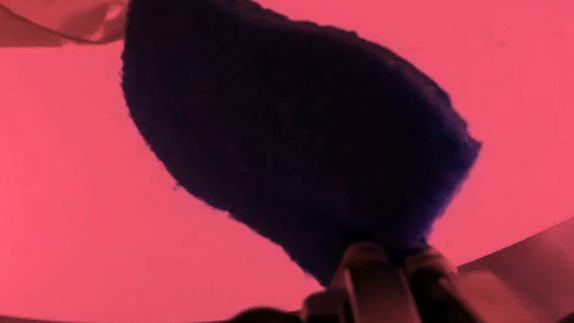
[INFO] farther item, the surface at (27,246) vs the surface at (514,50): surface at (27,246)
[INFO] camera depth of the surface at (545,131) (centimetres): 40.8
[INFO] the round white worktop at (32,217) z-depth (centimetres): 42.2
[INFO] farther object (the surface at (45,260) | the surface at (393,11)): surface at (45,260)
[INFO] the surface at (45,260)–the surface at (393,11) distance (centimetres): 26.7
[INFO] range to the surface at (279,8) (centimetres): 35.7
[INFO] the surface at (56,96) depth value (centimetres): 37.8
